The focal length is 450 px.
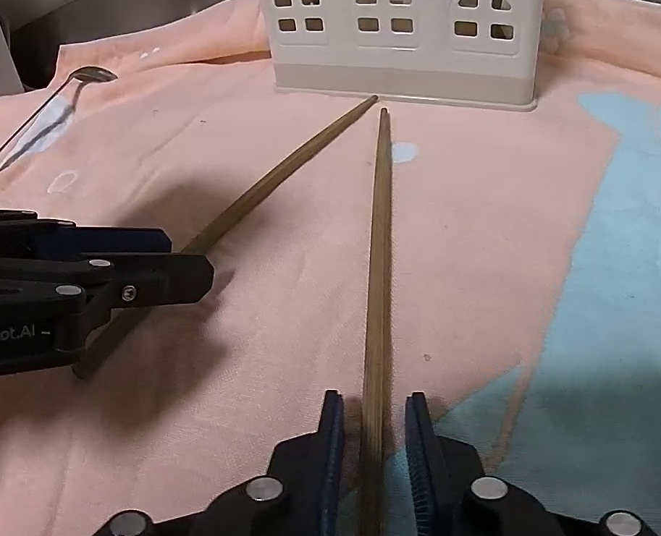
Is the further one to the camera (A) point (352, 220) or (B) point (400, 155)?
(B) point (400, 155)

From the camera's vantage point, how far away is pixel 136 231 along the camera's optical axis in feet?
0.579

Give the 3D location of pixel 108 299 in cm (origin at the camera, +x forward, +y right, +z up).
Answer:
(12.2, -6.7, -0.9)

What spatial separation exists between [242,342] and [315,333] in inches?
1.03

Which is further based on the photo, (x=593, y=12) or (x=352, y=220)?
(x=593, y=12)

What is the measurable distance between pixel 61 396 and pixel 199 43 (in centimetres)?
35.8

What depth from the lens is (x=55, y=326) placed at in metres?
0.089

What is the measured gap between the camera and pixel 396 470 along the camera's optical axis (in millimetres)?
114

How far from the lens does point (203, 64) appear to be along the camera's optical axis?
38.9 cm

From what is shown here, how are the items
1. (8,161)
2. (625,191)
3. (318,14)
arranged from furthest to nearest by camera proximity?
1. (8,161)
2. (318,14)
3. (625,191)

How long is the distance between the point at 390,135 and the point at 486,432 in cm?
17.8

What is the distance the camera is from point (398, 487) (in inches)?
4.35

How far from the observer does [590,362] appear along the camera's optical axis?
127 millimetres

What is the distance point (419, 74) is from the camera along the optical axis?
0.266 m

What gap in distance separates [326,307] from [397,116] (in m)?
0.155

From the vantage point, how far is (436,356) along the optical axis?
139mm

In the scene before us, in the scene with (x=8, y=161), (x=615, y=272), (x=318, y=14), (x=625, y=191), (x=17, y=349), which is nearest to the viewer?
(x=17, y=349)

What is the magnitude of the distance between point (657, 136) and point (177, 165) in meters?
0.310

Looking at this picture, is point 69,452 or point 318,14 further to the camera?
point 318,14

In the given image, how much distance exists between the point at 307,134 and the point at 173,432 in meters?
0.187

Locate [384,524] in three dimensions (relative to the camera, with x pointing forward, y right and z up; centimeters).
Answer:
(10.4, 1.3, -6.8)

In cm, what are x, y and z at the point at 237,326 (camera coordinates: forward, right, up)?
(16.0, -3.4, -2.1)

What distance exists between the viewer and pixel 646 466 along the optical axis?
0.097 m
